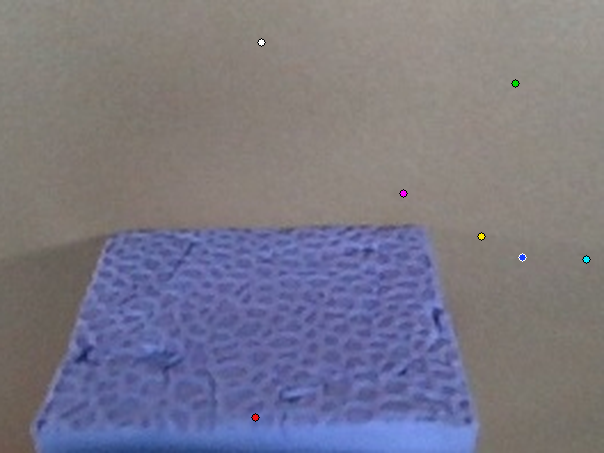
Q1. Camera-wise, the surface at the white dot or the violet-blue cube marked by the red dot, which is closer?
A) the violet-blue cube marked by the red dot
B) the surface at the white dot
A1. A

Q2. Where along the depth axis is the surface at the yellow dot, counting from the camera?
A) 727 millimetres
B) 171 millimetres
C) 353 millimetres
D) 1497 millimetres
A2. B

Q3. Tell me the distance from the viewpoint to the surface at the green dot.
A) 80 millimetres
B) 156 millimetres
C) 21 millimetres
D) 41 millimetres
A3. B

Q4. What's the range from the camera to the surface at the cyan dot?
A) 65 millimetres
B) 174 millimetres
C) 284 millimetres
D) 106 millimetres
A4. B

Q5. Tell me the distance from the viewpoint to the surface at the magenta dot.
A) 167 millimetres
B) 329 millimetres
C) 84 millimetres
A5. A

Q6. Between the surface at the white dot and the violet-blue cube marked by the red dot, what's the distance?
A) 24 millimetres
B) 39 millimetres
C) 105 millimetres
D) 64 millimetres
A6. D

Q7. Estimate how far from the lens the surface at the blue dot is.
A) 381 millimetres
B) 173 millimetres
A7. B

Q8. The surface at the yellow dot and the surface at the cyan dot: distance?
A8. 22 millimetres.

